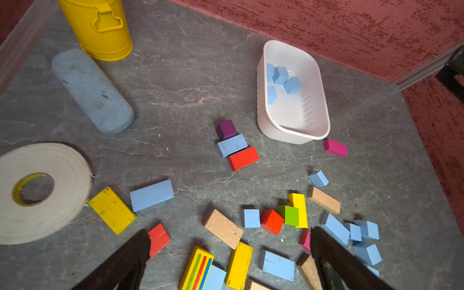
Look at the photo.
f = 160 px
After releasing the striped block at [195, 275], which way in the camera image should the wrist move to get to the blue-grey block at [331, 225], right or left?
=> Right.
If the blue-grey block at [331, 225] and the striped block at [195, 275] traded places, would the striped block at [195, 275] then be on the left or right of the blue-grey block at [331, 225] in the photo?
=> Right.
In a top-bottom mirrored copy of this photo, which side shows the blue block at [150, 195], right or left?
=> Left.
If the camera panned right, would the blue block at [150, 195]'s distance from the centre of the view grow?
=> Yes.
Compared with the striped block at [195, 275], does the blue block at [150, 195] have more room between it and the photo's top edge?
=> No.
